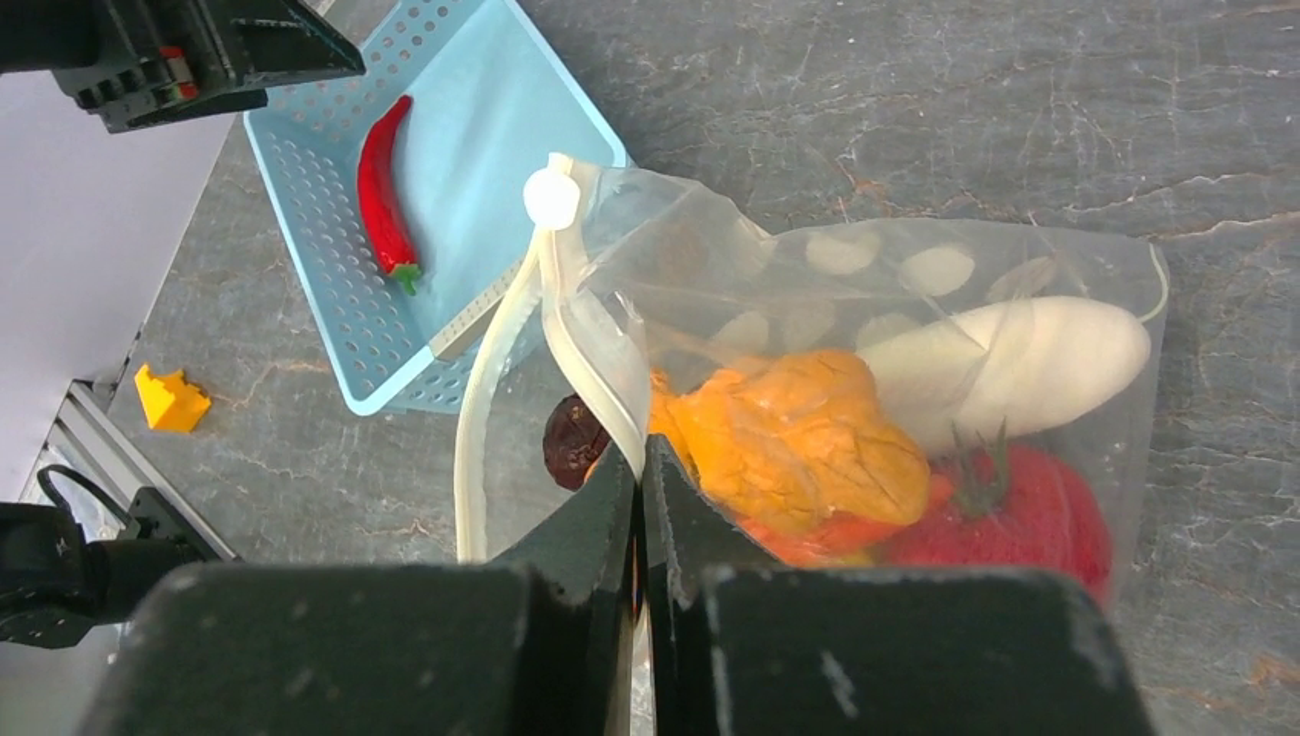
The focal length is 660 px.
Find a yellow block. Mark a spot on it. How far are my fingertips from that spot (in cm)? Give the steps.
Where the fingertips would meet: at (639, 445), depth ≈ 15.0 cm
Yellow block: at (169, 397), depth ≈ 55.9 cm
Forward = object depth - fingertip depth = 55.9 - 15.0 = 40.9 cm
Right of the fingertips ≈ -40.4 cm
Down from the fingertips ≈ 0.7 cm
Distance = sqrt(forward^2 + right^2 + down^2) = sqrt(40.9^2 + (-40.4)^2 + 0.7^2) = 57.5 cm
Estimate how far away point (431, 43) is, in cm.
50.7
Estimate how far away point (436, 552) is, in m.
0.429
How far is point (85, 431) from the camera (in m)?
0.666
